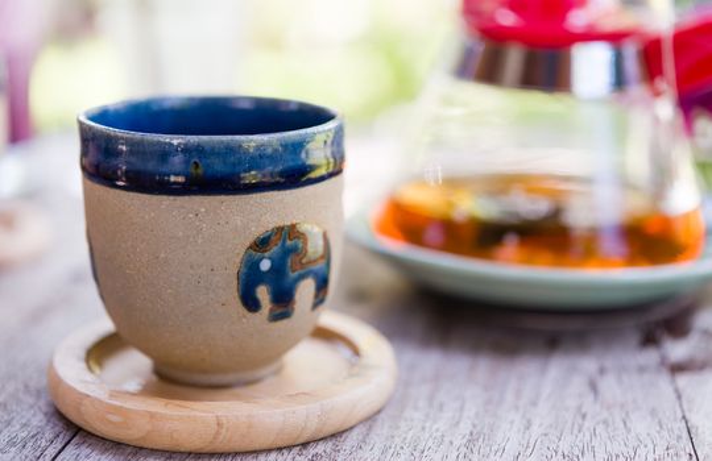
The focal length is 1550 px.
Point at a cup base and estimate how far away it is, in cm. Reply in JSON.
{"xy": [215, 376], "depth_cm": 48.5}
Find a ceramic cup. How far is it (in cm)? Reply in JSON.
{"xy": [214, 227], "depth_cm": 45.3}
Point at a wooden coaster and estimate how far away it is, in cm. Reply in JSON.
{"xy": [224, 414], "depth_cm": 45.7}
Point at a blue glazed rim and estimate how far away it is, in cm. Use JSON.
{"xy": [210, 144], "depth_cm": 44.6}
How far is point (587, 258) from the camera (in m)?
0.569
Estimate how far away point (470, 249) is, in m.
0.579
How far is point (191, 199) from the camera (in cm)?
45.1
